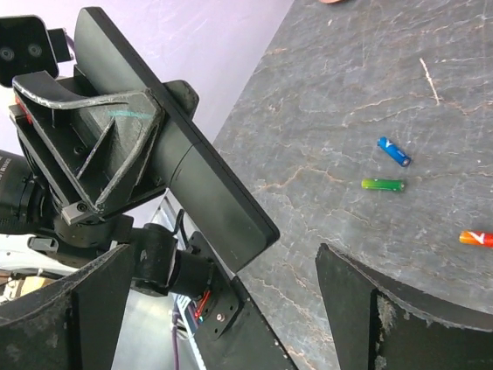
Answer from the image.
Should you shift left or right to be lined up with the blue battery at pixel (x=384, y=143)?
right
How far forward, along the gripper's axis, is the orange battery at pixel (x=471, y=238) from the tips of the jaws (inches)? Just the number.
2.4
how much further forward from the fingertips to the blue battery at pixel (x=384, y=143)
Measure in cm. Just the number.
18.8
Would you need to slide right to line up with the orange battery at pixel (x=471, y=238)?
Yes.
